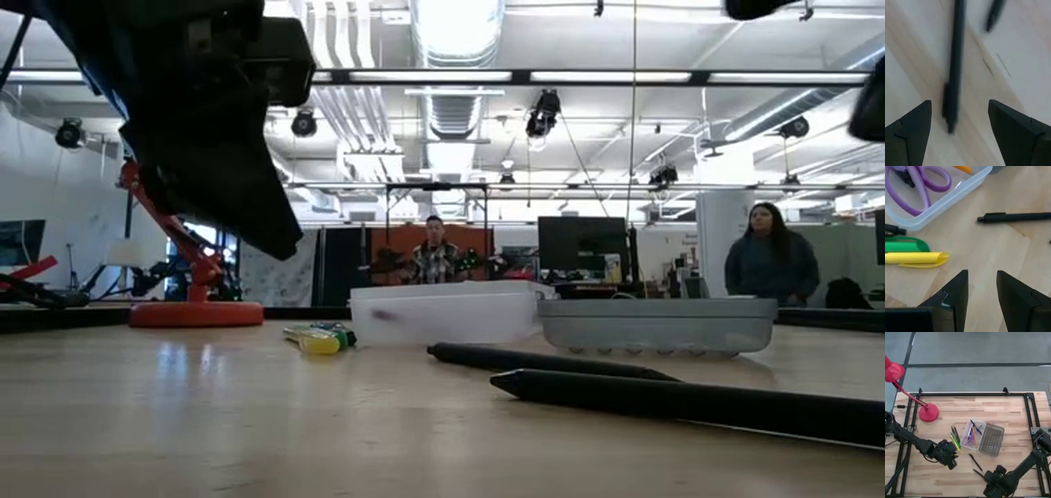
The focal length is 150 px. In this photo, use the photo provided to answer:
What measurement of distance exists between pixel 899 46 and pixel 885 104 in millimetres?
52

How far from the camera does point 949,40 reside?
0.417 ft

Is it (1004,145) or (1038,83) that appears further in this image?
(1038,83)

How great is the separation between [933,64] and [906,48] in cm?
2.7

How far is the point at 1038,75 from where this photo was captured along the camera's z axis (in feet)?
0.445

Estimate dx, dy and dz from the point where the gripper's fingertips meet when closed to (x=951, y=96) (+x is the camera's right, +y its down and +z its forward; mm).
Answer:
(-11, -7, 14)

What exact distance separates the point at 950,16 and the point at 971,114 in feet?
0.282

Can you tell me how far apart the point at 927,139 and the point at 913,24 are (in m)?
0.094

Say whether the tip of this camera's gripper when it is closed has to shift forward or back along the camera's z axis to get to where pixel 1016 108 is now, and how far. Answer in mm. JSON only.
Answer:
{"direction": "forward", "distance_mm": 25}

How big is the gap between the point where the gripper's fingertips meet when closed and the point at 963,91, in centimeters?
2.3

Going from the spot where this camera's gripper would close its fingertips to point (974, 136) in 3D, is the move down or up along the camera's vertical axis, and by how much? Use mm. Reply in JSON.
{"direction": "down", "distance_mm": 28}

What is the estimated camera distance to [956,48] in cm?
12.3

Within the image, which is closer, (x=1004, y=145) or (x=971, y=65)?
(x=1004, y=145)

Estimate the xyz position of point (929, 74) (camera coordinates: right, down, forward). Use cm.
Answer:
(-3.3, -0.7, 12.7)

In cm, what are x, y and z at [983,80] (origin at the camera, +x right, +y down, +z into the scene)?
(1.2, -0.2, 13.1)

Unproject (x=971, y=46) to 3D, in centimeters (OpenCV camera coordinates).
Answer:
(0.3, -3.1, 12.9)

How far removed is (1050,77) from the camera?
0.449 feet

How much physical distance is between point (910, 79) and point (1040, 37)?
0.117 metres

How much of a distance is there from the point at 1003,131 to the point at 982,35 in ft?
0.264

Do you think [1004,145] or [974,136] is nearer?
[1004,145]

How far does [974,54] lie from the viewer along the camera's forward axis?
0.130 metres

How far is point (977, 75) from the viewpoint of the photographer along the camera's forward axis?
0.429 feet

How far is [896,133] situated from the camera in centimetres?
5.7

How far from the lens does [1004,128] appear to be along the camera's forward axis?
87 mm

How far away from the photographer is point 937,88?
128 millimetres
